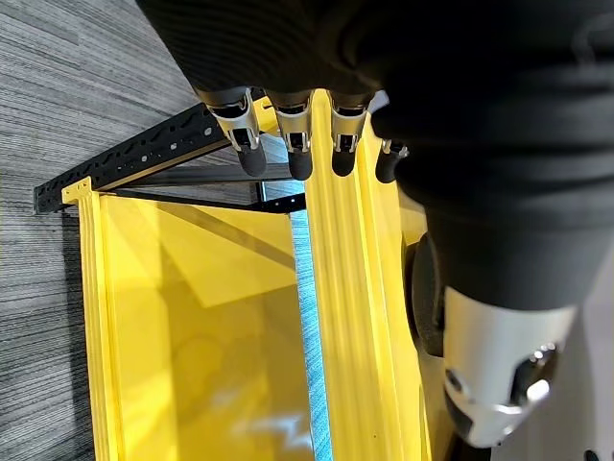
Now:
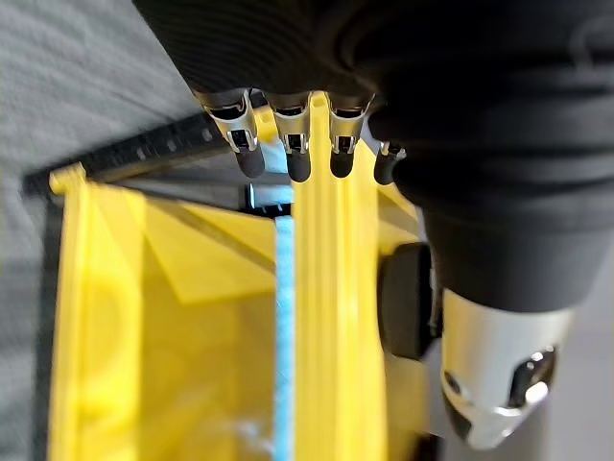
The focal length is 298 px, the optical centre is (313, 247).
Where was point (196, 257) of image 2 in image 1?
[215, 257]
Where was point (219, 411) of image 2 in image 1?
[253, 408]
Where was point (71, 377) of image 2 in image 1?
[104, 390]
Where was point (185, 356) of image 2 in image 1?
[214, 357]
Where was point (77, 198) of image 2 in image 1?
[88, 208]
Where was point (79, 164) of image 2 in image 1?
[86, 173]
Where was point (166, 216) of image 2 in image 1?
[180, 218]
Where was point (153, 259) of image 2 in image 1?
[172, 266]
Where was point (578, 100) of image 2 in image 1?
on the gripper
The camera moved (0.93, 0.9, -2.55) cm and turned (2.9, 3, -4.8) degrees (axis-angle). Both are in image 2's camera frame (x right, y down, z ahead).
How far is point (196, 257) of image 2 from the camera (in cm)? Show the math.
In image 1: (215, 257)
Lens distortion: small
Corrected for the turn = (215, 257) rotated by (-2.9, -3, 4.8) degrees = (196, 263)
Shift in y = 263 - 257 = 6 px, too small to triangulate
Depth ~ 54.5 cm
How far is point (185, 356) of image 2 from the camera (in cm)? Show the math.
In image 1: (214, 357)
Lens distortion: small
Corrected for the turn = (214, 357) rotated by (-2.9, -3, 4.8) degrees = (184, 367)
Shift in y = 367 - 356 = 11 px
Pixels from centre = 367 - 247 = 120 px
Depth = (focal length * move down - pixels from centre * move ahead) / shift = (298 * 0.9 - 120 * (-2.55)) / 11 = (268.2 - (-306)) / 11 = 574.2 / 11 = 52.2 cm
